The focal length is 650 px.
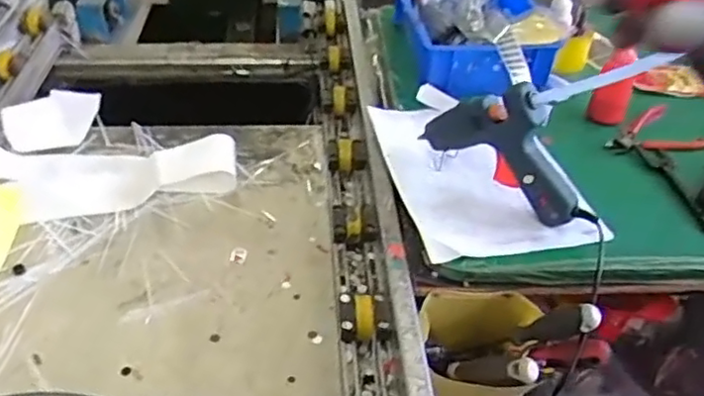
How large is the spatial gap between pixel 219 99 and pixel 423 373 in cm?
89.9

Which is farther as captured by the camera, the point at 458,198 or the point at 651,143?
the point at 651,143

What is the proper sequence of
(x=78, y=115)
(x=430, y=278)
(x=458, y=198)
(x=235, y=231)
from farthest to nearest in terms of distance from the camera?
(x=78, y=115) > (x=235, y=231) > (x=458, y=198) > (x=430, y=278)

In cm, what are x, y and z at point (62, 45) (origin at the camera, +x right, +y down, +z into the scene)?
(-57.5, -30.4, 128.1)

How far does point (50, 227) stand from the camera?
2.774 feet

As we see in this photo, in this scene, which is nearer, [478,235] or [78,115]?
[478,235]

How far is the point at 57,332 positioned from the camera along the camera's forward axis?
0.706m

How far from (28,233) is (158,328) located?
0.250m

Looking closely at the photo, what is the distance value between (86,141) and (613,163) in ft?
2.564

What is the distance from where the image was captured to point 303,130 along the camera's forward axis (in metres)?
1.040

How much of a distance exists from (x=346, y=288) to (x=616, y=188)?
0.343 m

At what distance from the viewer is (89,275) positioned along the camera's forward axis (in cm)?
78.0

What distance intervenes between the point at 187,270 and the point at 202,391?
0.180m

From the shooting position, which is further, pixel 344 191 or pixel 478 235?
pixel 344 191

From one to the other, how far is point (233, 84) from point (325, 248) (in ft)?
1.954

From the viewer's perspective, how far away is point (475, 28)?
1004 millimetres

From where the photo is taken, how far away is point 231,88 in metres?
1.315

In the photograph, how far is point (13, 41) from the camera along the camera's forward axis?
4.002ft

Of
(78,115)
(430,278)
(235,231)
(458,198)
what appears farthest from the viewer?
(78,115)

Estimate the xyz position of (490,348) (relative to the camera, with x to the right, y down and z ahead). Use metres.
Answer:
(0.160, 0.175, 0.758)

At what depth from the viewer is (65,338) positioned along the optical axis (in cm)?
70.2

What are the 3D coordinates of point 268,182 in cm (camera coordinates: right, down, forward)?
(-12.1, -2.2, 94.2)

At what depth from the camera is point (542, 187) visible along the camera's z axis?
27.83 inches
